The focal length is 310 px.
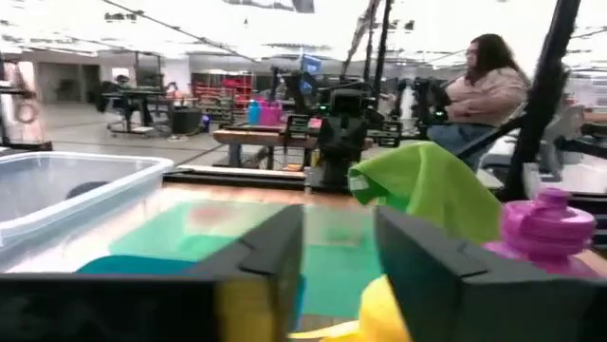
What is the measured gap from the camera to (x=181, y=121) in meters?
3.782

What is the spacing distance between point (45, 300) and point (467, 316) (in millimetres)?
55

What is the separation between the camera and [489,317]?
1.47 inches

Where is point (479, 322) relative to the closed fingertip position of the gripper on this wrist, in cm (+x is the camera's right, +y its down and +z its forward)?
(1.3, 0.0, -7.0)

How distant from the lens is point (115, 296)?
0.037 m

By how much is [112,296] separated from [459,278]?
46 mm

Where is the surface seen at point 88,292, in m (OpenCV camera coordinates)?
(-0.026, 0.014, 0.037)

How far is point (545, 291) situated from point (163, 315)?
0.150 feet

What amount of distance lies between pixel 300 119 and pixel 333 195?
15.7 centimetres

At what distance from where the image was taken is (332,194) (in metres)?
0.597

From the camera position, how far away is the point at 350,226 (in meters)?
0.485

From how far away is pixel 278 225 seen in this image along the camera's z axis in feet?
0.300

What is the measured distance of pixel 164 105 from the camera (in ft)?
12.863

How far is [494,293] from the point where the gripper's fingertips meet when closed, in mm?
74

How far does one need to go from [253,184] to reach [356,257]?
0.341m

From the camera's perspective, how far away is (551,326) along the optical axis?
3.7cm

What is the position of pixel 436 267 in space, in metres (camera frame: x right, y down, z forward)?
(0.027, 0.019, 0.063)

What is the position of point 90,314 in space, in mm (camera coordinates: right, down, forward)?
(-26, 17, 37)

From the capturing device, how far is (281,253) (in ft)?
0.244
